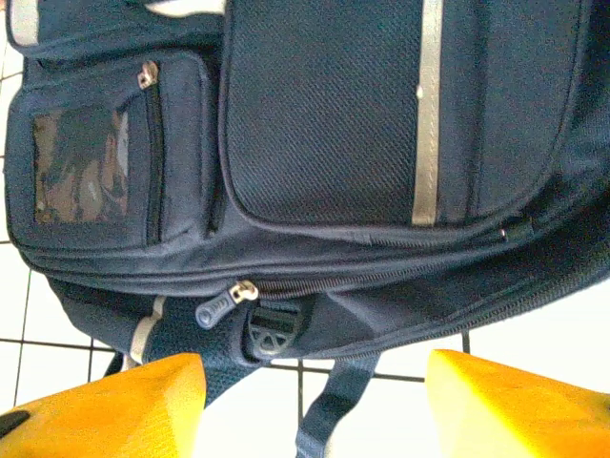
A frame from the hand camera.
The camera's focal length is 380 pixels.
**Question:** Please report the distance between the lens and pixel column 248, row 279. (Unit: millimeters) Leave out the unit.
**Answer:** 202

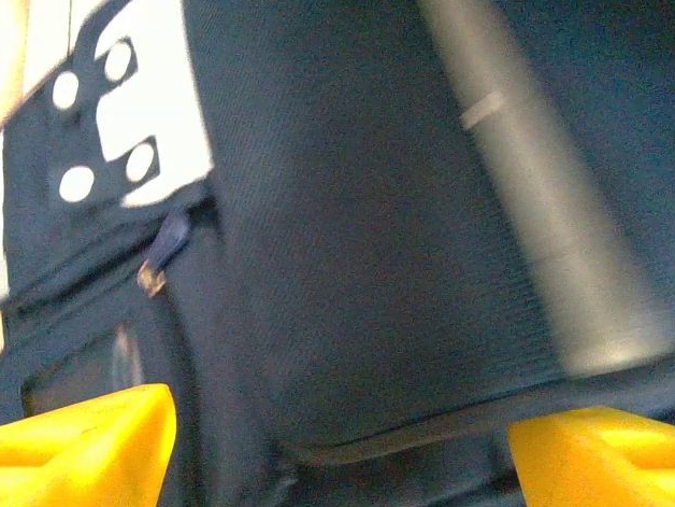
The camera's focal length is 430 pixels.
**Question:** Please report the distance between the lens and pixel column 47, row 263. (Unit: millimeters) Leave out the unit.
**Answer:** 213

